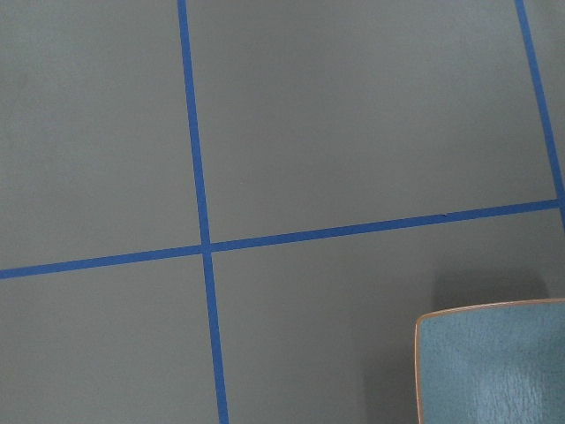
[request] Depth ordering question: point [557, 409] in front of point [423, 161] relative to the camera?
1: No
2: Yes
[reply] 2
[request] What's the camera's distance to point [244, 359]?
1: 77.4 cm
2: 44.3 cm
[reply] 2
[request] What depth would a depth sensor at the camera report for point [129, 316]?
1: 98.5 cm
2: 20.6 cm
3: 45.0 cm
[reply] 3
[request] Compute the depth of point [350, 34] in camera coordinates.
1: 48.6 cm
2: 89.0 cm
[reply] 1
